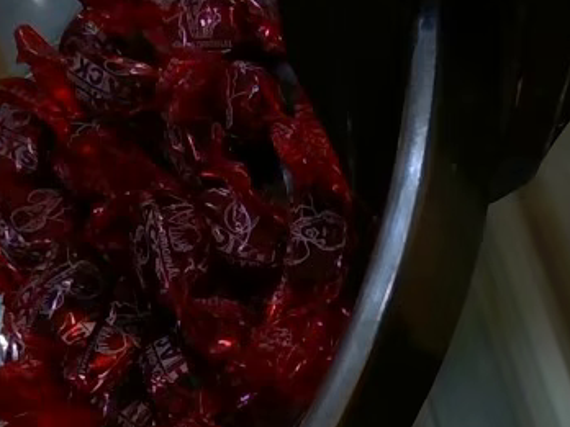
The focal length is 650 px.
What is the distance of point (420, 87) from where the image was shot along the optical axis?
6.6 cm

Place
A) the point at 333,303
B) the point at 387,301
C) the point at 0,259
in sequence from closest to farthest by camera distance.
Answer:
the point at 387,301 < the point at 333,303 < the point at 0,259

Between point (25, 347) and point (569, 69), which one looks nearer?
point (569, 69)

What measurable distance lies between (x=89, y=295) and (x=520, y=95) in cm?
10.0

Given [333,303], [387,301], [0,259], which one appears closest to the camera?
[387,301]

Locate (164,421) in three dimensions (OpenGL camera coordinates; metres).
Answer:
(-0.023, -0.040, -0.126)

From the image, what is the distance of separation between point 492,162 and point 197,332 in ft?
0.22

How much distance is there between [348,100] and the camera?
0.233ft

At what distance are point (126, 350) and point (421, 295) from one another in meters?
0.08

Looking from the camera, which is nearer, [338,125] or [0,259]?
[338,125]

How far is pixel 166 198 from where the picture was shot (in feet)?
0.42

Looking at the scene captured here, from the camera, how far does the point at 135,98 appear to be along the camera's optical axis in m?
0.14

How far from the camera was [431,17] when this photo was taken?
65 millimetres

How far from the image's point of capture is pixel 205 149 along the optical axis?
0.420 feet

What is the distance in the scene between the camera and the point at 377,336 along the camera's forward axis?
64mm

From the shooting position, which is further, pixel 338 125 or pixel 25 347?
pixel 25 347

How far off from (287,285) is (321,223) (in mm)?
12

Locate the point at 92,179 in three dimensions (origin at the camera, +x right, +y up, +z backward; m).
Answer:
(-0.041, 0.007, -0.147)

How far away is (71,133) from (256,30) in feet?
0.16

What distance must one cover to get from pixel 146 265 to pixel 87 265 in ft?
0.05

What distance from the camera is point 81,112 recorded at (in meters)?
0.15

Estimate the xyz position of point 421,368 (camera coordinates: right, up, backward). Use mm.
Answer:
(16, -18, -73)

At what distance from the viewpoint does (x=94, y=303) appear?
0.458 feet
